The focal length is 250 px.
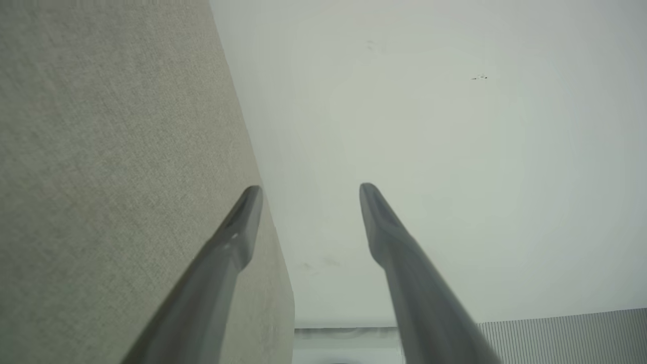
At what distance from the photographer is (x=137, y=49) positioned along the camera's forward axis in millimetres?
181

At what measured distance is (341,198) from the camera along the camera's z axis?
0.767 metres

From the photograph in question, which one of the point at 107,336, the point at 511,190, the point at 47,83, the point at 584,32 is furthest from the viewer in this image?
the point at 511,190

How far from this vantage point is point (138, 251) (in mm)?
170

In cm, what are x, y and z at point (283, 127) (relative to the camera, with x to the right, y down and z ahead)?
(-9.6, -12.1, 63.5)

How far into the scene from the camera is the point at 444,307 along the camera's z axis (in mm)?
58

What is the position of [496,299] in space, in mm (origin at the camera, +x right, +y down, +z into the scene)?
(782, 560, 1063)

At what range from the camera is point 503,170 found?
704mm

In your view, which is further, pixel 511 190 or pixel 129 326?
pixel 511 190

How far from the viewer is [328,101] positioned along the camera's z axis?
0.599 m

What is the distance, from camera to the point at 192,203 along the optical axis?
9.24 inches

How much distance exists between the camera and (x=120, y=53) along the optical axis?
0.166m

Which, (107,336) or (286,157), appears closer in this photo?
(107,336)

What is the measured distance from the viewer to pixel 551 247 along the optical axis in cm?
88.4

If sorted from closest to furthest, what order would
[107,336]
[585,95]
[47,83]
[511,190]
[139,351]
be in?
[139,351] < [47,83] < [107,336] < [585,95] < [511,190]

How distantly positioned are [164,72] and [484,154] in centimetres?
75.3

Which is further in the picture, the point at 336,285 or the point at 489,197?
the point at 336,285

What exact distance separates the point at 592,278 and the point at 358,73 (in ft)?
4.360

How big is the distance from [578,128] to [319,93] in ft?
2.283

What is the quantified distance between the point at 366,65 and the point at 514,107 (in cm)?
39.3

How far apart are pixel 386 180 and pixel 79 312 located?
686 millimetres

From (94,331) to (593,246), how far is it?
1.400m

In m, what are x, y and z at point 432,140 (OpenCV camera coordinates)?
(0.299, -0.089, 0.657)
